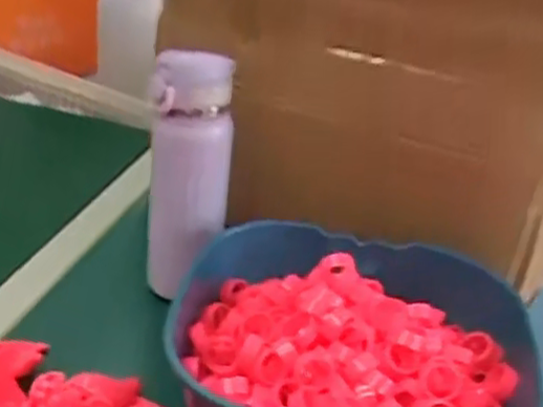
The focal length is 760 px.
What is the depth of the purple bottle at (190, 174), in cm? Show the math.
Endpoints: (176, 50), (170, 300)
True size ≈ 21.6 cm
Size in pixels = sqrt((176 - 170)^2 + (300 - 50)^2) = 250 px
Distance from the camera = focal length * true size / size in pixels = 760 * 21.6 / 250 = 65.7 cm
